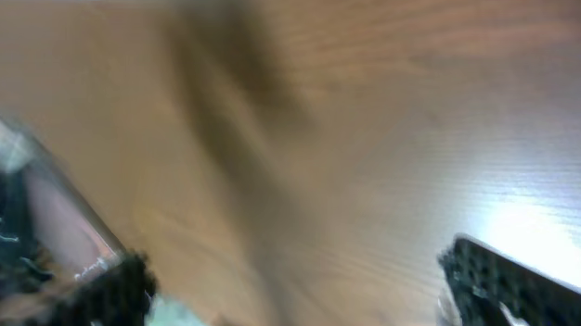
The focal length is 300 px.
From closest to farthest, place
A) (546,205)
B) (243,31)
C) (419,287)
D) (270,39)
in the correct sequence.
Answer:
1. (546,205)
2. (419,287)
3. (270,39)
4. (243,31)

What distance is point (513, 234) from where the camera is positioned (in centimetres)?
18.6

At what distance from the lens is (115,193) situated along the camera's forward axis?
0.75m

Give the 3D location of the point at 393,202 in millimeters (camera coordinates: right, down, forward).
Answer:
(82, 31, 242)

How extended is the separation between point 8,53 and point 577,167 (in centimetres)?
88.3

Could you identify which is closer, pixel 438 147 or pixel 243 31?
pixel 438 147

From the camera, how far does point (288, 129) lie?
307 millimetres

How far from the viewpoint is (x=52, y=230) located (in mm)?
212

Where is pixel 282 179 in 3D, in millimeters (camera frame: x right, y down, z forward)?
(-9, 18, 334)

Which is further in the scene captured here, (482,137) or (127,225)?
(127,225)

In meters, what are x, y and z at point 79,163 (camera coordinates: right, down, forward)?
(-0.496, 0.001, 0.694)

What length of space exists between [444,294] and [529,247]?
7.4cm

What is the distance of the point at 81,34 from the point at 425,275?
84.4cm

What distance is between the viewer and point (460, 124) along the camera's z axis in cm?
19.2

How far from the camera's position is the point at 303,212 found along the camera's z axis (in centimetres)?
32.4

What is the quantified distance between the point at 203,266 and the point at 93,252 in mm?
389

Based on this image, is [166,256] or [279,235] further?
[166,256]

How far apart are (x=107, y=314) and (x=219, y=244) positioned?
1.437 ft

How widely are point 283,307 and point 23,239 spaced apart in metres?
0.30

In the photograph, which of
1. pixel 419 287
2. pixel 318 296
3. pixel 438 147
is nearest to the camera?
pixel 438 147

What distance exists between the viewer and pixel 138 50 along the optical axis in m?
0.53

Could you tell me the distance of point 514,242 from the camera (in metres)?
0.19

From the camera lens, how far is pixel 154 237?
75.7 centimetres
